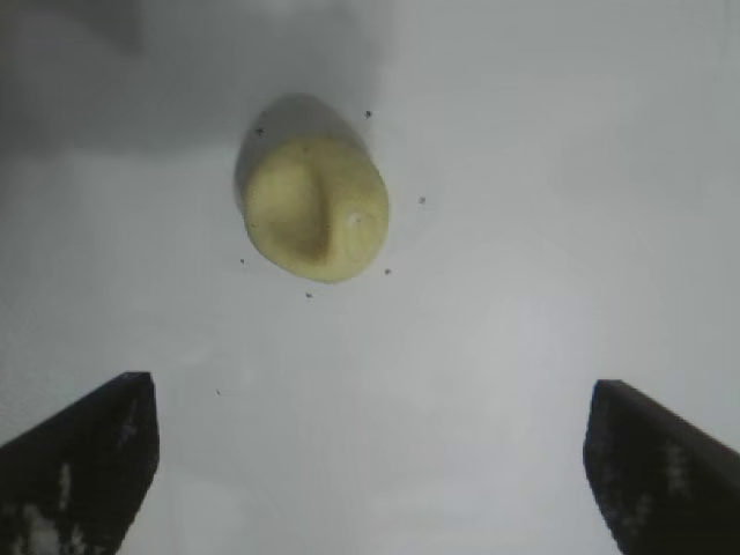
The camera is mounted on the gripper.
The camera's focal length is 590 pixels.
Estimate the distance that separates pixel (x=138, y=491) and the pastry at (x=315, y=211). 0.135m
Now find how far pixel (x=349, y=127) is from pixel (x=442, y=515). 0.193m
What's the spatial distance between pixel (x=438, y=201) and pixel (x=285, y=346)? 0.098m
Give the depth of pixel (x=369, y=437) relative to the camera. 0.288m
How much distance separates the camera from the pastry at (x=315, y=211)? 0.230m
